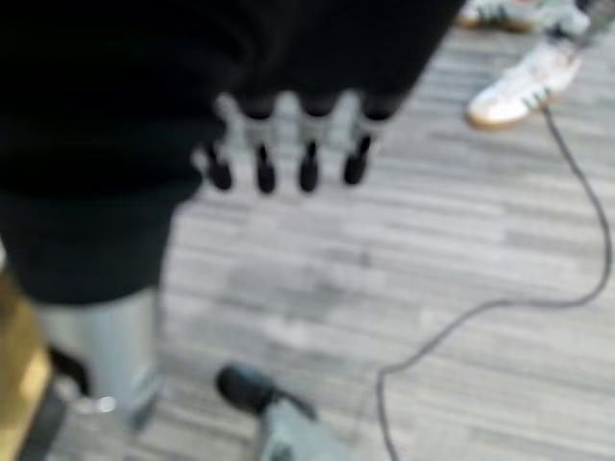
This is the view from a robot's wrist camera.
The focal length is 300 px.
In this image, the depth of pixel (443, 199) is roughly 27.9 in.
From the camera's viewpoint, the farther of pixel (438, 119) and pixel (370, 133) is pixel (438, 119).
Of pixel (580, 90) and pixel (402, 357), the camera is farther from pixel (580, 90).
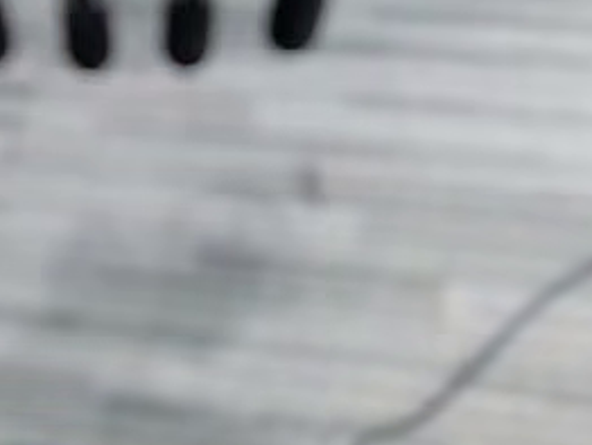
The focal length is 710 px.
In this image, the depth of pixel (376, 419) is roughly 24.3 in.
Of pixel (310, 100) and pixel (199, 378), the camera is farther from pixel (310, 100).
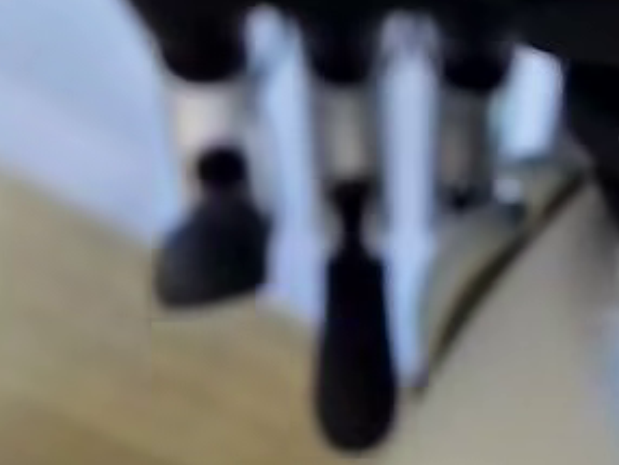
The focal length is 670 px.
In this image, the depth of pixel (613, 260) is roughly 3.4 in.
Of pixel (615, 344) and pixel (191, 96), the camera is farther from pixel (191, 96).
